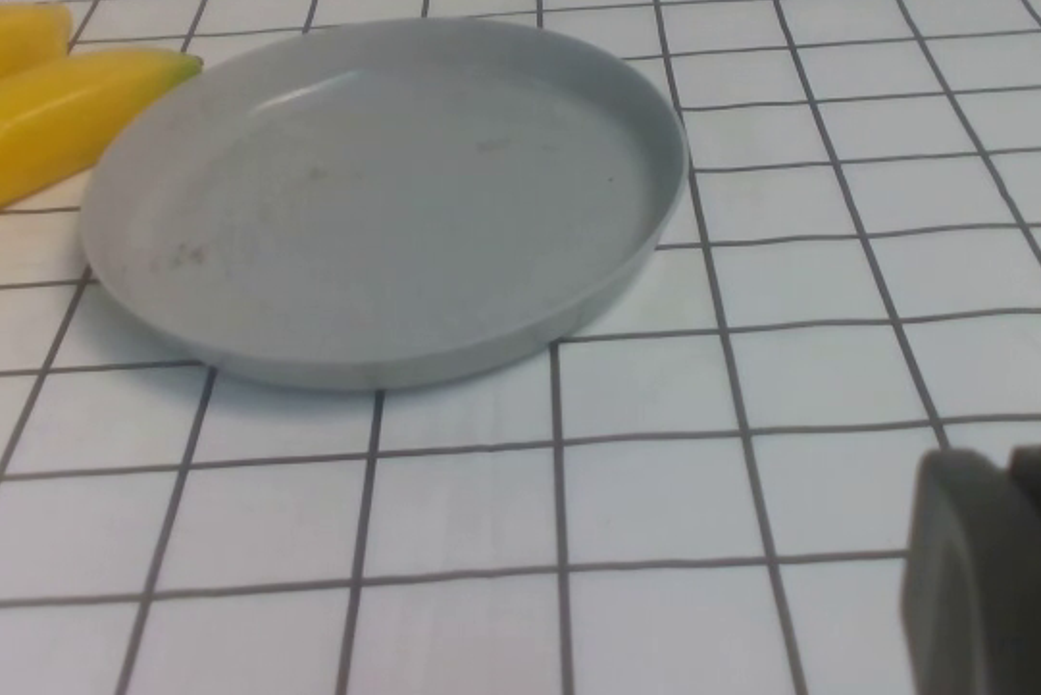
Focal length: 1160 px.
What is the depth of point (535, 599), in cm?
26.7
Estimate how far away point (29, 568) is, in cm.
28.4
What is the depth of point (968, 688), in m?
0.08
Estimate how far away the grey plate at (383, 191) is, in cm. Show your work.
True size: about 18.8 cm
Edges: (79, 215), (683, 195)
Size in the image = sqrt((683 - 79)^2 + (215 - 195)^2) = 604 px
Distance from the camera = focal length * true size / size in the image = 1160 * 18.8 / 604 = 36.1 cm
